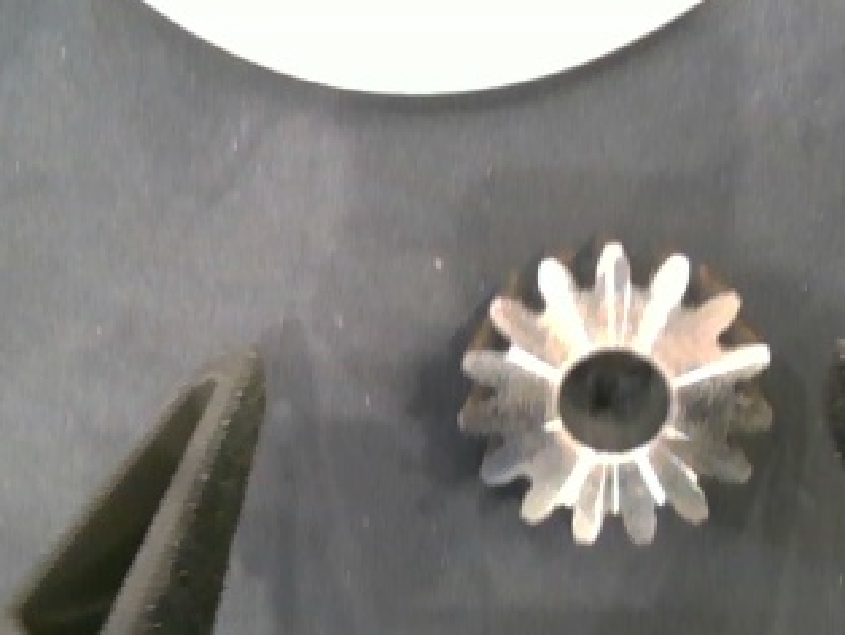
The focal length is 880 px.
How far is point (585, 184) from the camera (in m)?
0.133
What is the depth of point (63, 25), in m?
0.136
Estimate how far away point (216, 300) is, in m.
0.146
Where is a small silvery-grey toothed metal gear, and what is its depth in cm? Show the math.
Pixel: (617, 396)
Edge pixels: (474, 392), (760, 392)
Apparent size = 760 − 474 = 286 px
Real size ≈ 4.0 cm
Distance from the camera = focal length × real size ÷ apparent size = 880 × 4.0 ÷ 286 = 12.3 cm
